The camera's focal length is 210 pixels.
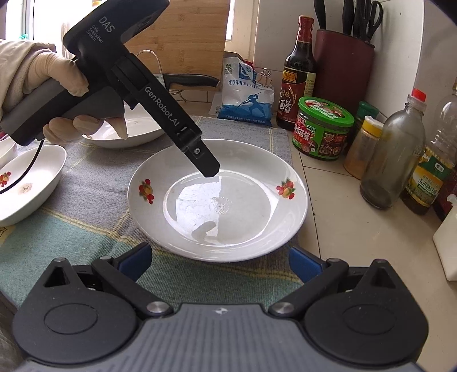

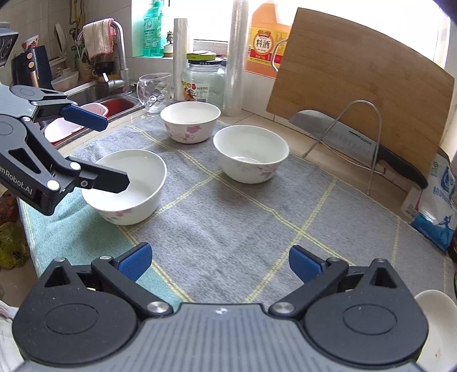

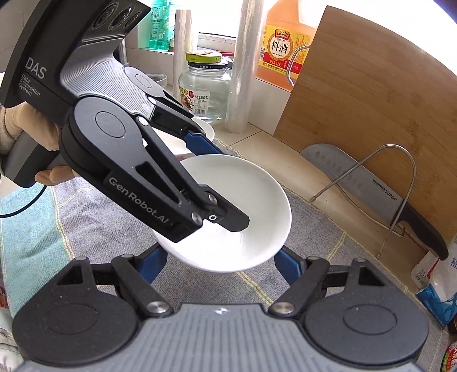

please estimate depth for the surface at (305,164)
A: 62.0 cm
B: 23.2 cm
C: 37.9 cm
C: 37.9 cm
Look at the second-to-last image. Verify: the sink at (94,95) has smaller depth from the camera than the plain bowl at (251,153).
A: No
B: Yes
A: No
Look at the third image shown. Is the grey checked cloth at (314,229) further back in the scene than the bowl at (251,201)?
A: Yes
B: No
A: Yes
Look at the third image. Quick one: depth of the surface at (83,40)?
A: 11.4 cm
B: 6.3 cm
B: 6.3 cm
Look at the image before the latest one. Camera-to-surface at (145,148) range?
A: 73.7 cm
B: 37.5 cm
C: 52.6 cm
B: 37.5 cm
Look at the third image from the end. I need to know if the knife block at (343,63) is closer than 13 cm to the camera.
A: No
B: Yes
A: No
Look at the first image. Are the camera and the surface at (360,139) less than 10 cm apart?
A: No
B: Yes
A: No
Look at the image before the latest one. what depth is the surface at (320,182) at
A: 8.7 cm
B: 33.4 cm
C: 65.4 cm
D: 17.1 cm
B: 33.4 cm
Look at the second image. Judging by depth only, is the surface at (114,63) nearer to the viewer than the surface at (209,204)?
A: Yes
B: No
B: No
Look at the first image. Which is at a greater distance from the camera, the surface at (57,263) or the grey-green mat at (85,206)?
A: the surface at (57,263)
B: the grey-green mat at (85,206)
B: the grey-green mat at (85,206)
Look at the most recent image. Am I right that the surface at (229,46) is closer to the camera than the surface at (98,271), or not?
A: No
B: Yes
A: No
